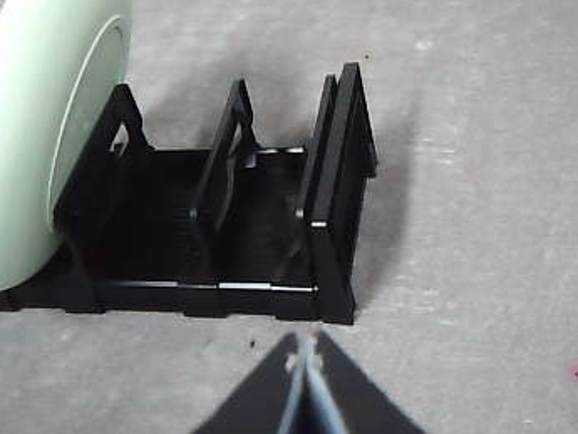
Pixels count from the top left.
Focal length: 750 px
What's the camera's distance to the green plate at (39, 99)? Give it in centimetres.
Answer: About 31.3 cm.
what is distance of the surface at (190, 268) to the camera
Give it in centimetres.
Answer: 40.7 cm or so.
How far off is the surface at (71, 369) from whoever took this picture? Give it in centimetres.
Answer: About 40.6 cm from the camera.
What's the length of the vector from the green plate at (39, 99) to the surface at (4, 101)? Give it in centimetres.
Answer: Estimated: 1.6 cm.
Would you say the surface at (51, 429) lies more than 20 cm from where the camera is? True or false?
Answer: True.
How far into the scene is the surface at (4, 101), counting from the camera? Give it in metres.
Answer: I'd say 0.300 m.
